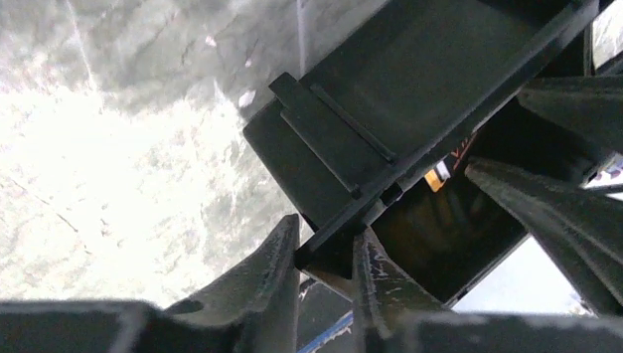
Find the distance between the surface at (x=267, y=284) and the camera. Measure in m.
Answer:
Roughly 0.088 m.
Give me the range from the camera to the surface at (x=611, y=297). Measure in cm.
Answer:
Roughly 13.9 cm.
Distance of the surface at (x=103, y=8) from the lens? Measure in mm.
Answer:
Roughly 142 mm.
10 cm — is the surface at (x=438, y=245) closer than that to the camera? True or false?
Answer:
False.
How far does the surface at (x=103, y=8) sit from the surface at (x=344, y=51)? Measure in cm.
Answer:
Roughly 8.9 cm.
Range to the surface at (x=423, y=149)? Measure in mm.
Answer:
Roughly 128 mm.
